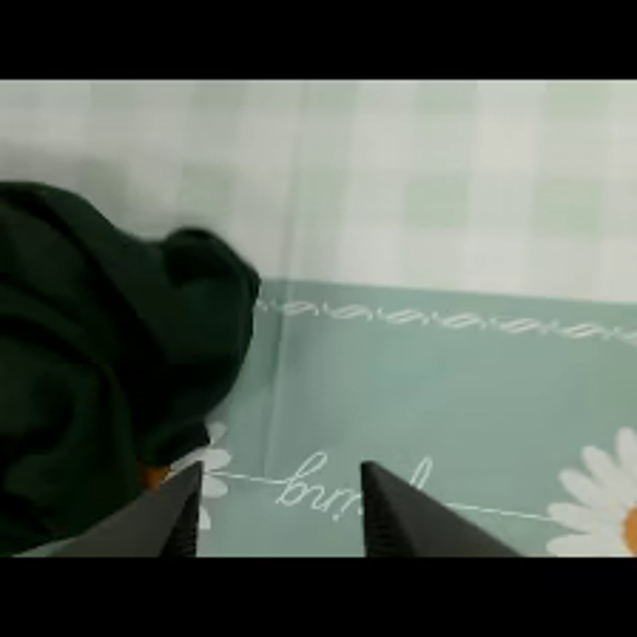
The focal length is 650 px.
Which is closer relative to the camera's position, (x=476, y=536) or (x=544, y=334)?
(x=476, y=536)

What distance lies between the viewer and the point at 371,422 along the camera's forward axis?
16.31 inches

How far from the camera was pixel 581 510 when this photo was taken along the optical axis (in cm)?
38.2

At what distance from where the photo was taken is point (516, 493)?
391 mm

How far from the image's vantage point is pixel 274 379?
16.96 inches

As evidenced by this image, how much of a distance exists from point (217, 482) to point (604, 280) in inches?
10.77

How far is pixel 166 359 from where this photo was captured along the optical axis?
405mm

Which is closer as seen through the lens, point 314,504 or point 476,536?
point 476,536

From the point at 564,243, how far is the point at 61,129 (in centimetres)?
36.2

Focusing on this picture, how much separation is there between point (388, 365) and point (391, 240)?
0.271ft

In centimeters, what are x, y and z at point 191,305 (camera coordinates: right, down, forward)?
(-5.5, -3.1, 42.1)

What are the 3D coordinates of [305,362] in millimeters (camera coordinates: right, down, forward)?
(19, 6, 428)

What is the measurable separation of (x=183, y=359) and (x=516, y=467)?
0.700 ft

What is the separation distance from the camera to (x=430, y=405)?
16.05 inches

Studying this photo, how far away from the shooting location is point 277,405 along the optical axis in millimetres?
428

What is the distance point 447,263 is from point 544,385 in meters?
0.096

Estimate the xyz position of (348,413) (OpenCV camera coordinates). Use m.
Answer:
(0.046, 0.038, 0.418)

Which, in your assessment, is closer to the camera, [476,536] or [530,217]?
[476,536]

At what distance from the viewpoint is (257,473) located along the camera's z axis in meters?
0.426

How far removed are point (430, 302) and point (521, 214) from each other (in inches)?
3.13

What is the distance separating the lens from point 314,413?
0.423m
